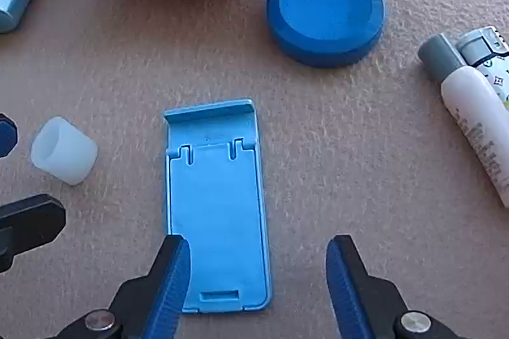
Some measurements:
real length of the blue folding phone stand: 7.7 cm
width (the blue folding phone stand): 3.7 cm
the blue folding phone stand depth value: 14.9 cm
